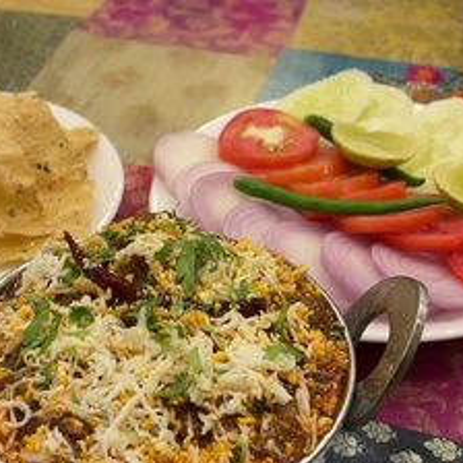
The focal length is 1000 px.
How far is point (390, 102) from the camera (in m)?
0.590
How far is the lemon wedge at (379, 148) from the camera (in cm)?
52.3
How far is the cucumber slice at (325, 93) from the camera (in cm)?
59.0
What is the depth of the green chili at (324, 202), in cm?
49.4
